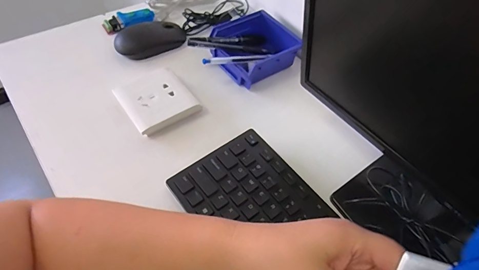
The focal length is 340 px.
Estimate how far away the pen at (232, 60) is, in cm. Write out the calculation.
Edges: (201, 60), (270, 56)
Physical span across the line of sight ≈ 9.9 cm
Apparent span = √((270 − 201)² + (60 − 56)²) = 69 px
Distance from the camera = focal length × physical span / apparent span = 340 × 9.9 / 69 = 48.8 cm
